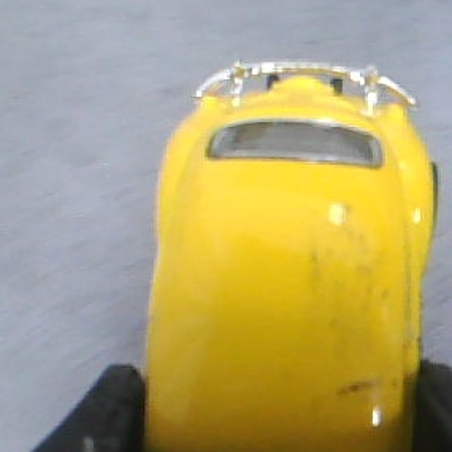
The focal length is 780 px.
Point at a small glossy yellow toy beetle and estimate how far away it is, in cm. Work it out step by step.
Location: (297, 184)
Edges: (146, 355), (417, 361)
Size in pixels = sqrt((417 - 146)^2 + (361 - 355)^2) = 271 px
Real size: about 3.9 cm
Depth = focal length * real size / size in pixels = 780 * 3.9 / 271 = 11.2 cm
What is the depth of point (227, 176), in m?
0.117
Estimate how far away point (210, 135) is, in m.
0.123
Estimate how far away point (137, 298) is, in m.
0.265
